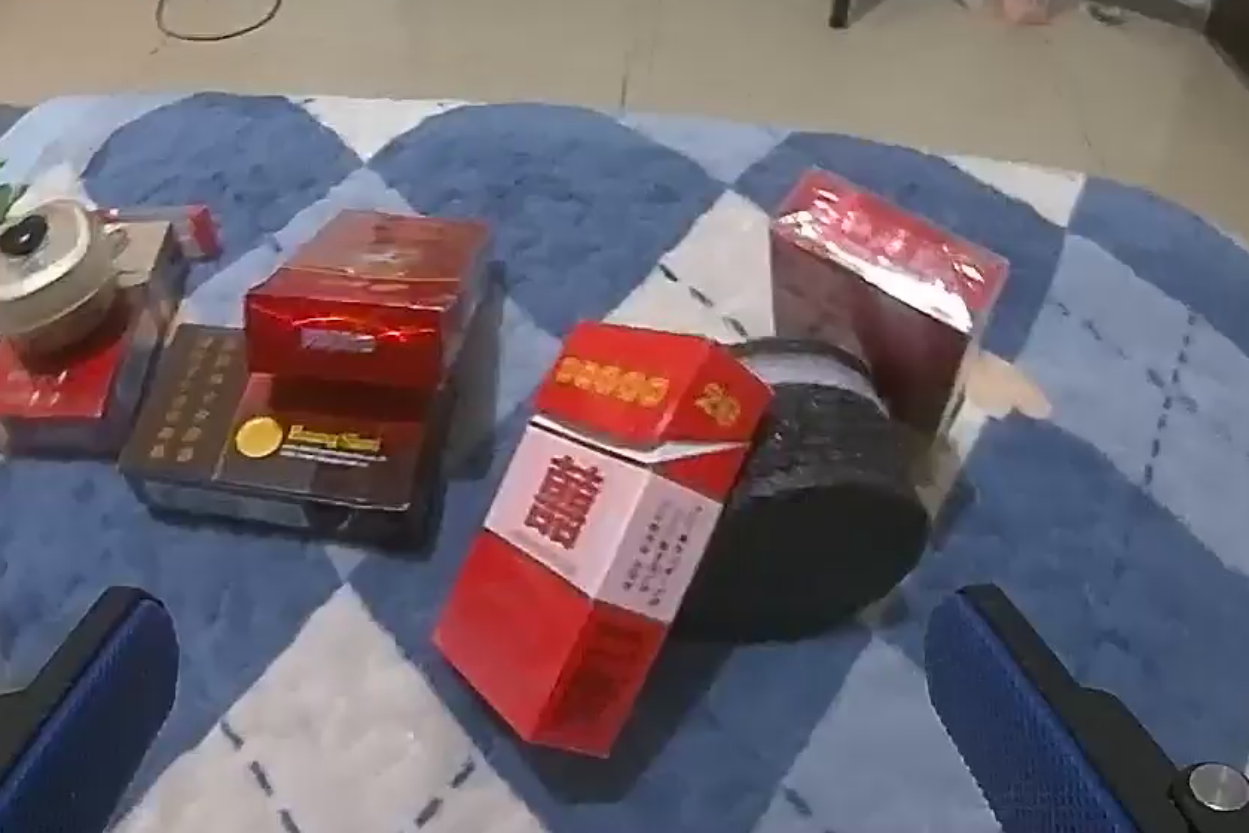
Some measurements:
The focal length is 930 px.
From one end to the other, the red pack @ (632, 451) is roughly 10 centimeters.
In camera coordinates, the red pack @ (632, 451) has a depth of 21 centimeters.
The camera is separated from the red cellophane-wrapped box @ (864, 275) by 24 centimeters.
